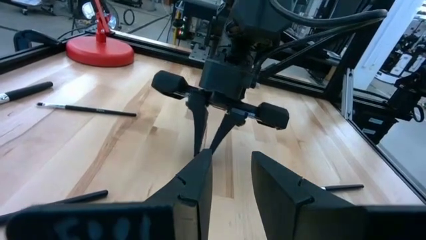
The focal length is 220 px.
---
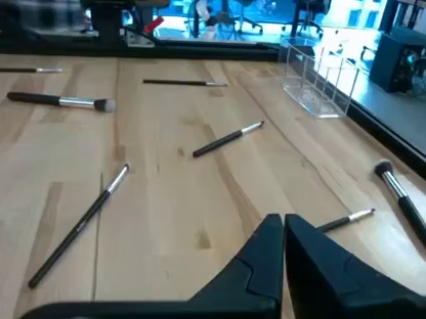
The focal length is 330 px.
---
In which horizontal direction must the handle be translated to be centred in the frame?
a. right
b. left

b

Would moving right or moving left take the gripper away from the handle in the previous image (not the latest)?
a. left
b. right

b

